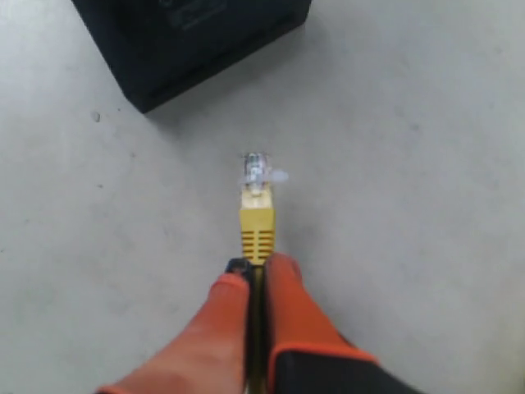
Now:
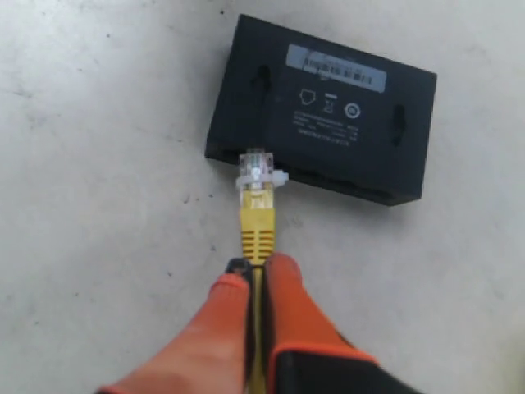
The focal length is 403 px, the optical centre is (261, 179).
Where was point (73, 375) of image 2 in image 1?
[43, 282]
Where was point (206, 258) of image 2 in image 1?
[128, 165]
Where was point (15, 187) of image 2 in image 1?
out of view
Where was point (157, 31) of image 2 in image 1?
out of view
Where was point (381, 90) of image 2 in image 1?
out of view
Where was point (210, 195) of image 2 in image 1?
[118, 109]
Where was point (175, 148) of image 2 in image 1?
[75, 78]
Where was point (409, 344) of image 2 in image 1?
[329, 192]
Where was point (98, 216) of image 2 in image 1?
[27, 153]
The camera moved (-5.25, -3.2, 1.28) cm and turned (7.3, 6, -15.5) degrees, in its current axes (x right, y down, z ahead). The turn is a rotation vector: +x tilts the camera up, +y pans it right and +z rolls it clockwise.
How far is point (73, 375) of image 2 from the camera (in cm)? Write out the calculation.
Match in image 1: (43, 282)
Lens distortion: small
Corrected for the turn = (43, 282) rotated by (-7.3, -6, 15.5) degrees = (-53, 272)
Shift in x = -53 - 73 = -126 px
Pixels from centre = -53 - 261 = -314 px
Depth = (focal length * move right - pixels from centre * move ahead) / shift = (403 * (-5.25) - (-314) * 1.28) / (-126) = (-2115.75 - (-401.92)) / (-126) = -1713.83 / (-126) = 13.6 cm
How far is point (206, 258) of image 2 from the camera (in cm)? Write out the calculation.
Match in image 1: (128, 165)
Lens distortion: small
Corrected for the turn = (128, 165) rotated by (-7.3, -6, 15.5) degrees = (82, 174)
Shift in x = 82 - 206 = -124 px
Pixels from centre = 82 - 261 = -179 px
Depth = (focal length * move right - pixels from centre * move ahead) / shift = (403 * (-5.25) - (-179) * 1.28) / (-124) = (-2115.75 - (-229.12)) / (-124) = -1886.63 / (-124) = 15.2 cm
